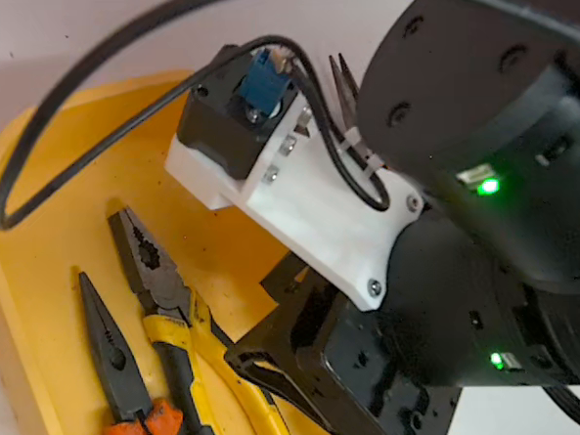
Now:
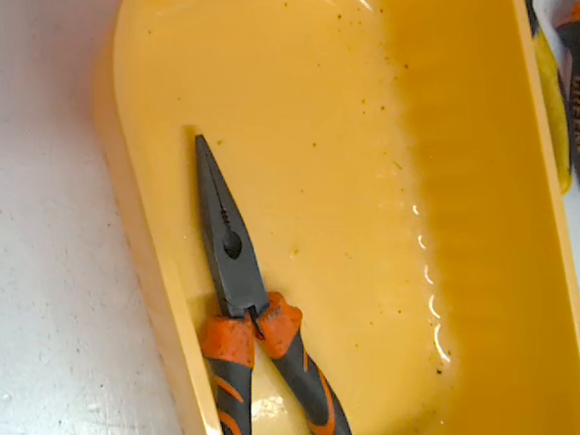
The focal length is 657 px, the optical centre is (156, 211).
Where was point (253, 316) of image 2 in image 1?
[142, 418]
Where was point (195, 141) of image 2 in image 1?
[79, 277]
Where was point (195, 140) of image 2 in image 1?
[79, 276]
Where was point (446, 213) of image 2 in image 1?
hidden
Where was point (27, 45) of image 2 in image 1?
out of view
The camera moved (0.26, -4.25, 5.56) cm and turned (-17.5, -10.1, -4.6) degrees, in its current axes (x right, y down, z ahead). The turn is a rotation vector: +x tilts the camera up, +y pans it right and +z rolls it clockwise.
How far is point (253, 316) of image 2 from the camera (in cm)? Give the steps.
Same point in image 1: (142, 418)
Lens distortion: small, but non-square pixels can throw off triangulation
Estimated depth ≈ 26.1 cm
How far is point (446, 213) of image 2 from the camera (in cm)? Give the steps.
Same point in image 1: hidden, so can't triangulate
Estimated depth ≈ 28.7 cm
